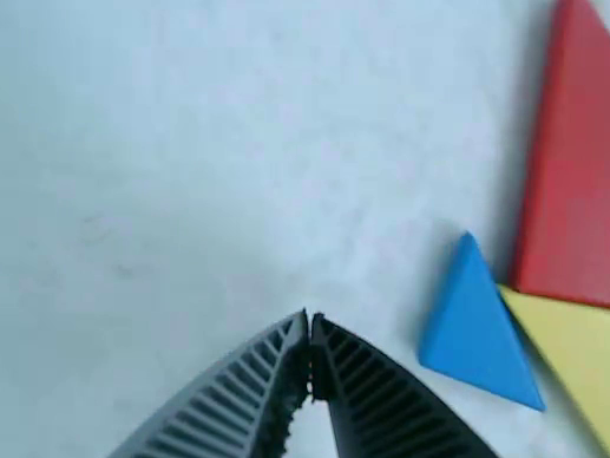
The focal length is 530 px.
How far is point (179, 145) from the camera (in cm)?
13.1
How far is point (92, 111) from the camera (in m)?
0.130
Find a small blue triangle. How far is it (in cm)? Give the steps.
Pixel: (472, 324)
Opposite edges: (419, 359), (509, 319)
Apparent size = sqrt((509 - 419)**2 + (359 - 319)**2) = 98 px
True size ~ 2.4 cm
Distance from the camera = focal length * true size / apparent size = 530 * 2.4 / 98 = 13.0 cm
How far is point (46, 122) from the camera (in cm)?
13.1
